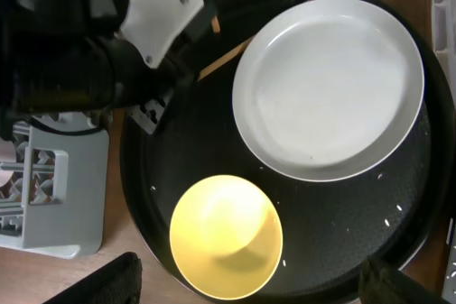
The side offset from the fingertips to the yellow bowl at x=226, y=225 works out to 1.0 in to the left.
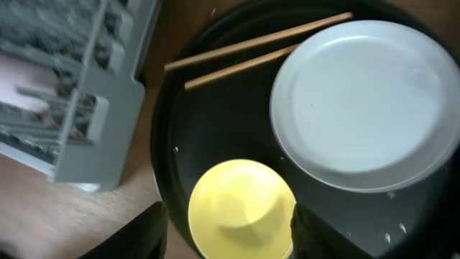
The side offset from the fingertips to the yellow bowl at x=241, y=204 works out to 0.6 in to the right.
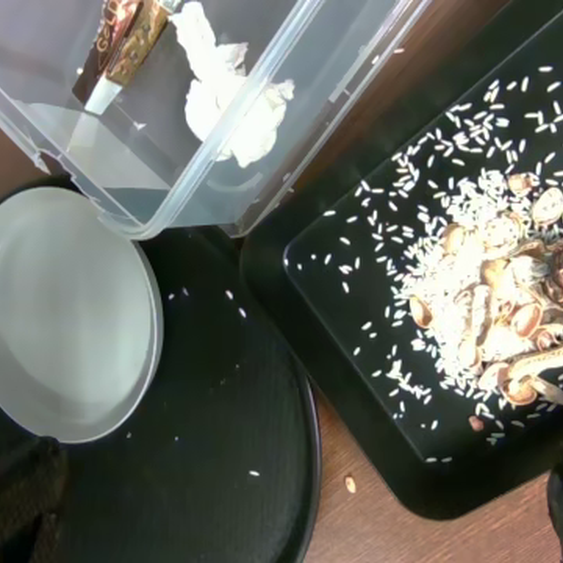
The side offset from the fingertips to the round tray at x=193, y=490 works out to 3.2 in to the left.
